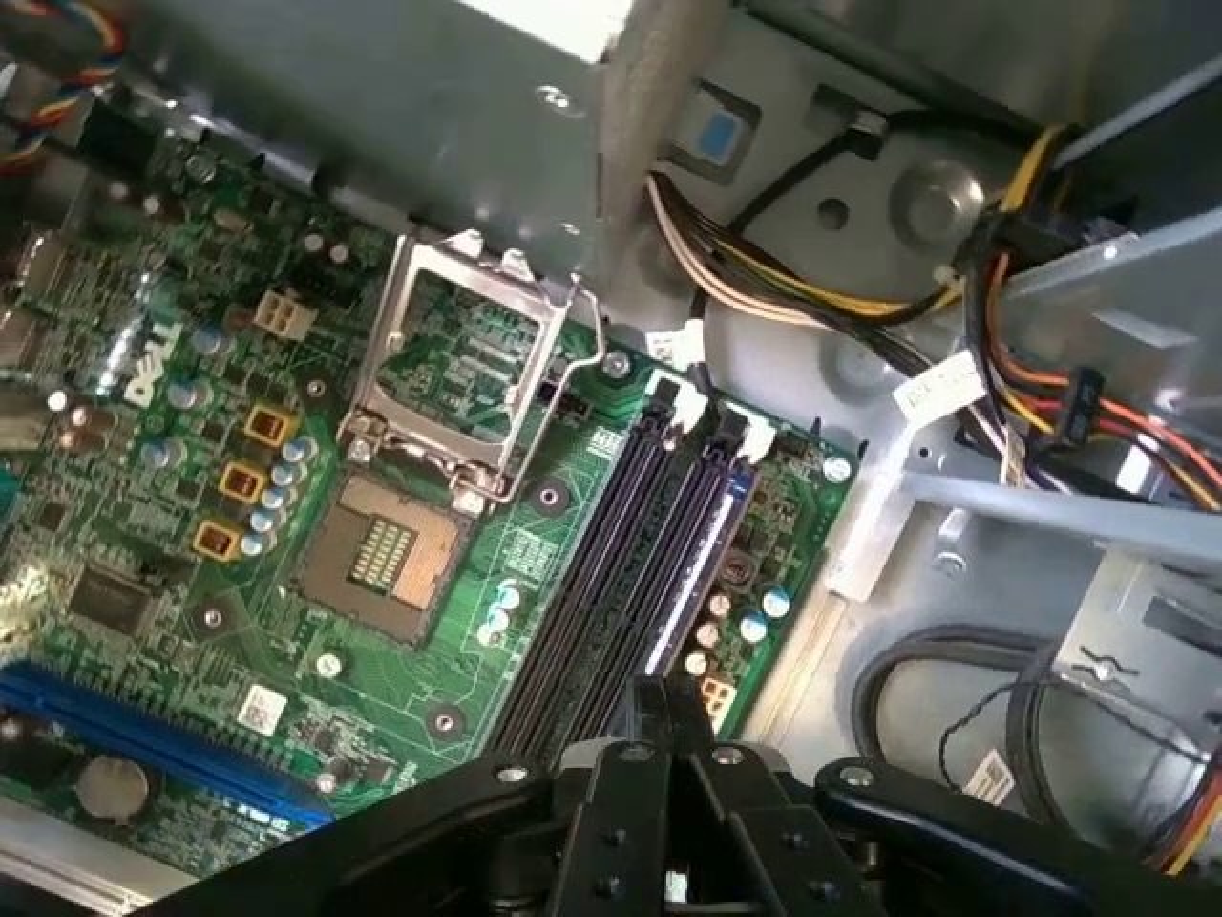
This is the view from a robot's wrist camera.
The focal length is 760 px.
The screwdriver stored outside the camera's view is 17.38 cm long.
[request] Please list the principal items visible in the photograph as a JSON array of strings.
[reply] ["green motherboard", "CPU socket", "metal socket frame", "memory slots", "blue expansion slot", "coin-cell battery", "capacitors", "cables", "metal computer case", "black gripper"]
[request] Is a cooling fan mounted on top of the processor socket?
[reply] No, there is no cooling fan mounted on the processor socket.
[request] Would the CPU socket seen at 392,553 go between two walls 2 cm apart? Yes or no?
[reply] No.
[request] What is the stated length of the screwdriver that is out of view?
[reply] The stated length of the screwdriver is 17.38 cm.
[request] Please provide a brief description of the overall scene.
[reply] The photograph shows the interior of an open metal computer case containing a green circuit board and several bundles of cables. The hinged metal frame over the processor socket is raised. A black gripper extends into view from the bottom edge.
